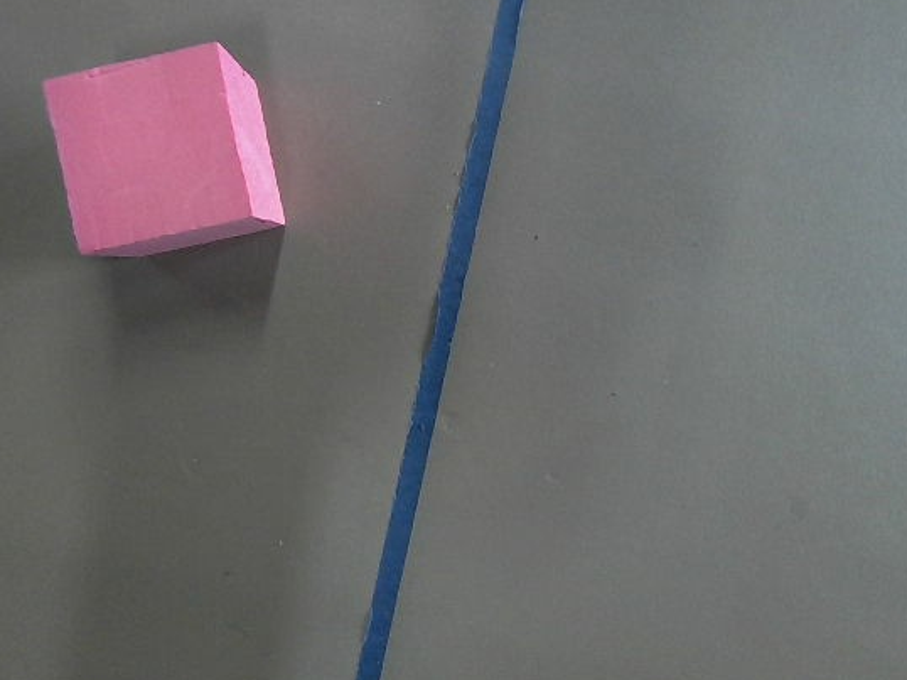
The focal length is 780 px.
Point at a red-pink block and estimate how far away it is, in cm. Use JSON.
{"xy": [161, 147], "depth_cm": 26.4}
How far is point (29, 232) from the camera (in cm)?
32.6
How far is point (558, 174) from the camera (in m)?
0.32
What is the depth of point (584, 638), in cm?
32.8
